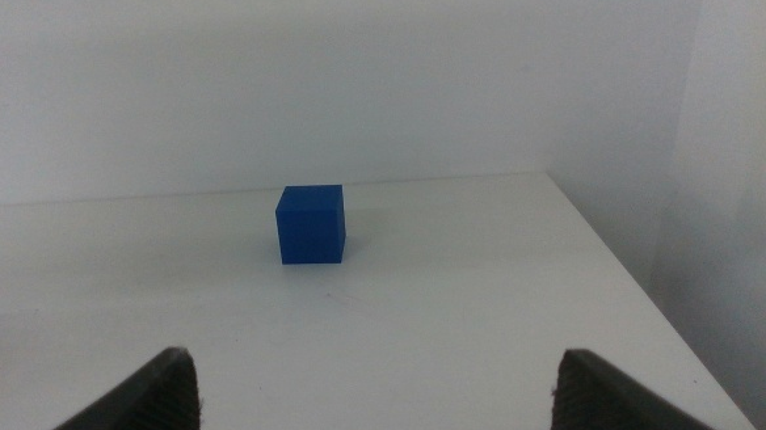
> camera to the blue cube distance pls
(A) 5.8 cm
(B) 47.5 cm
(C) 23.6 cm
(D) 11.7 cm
(B)
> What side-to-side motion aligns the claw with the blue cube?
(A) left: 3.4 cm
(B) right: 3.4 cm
(A)
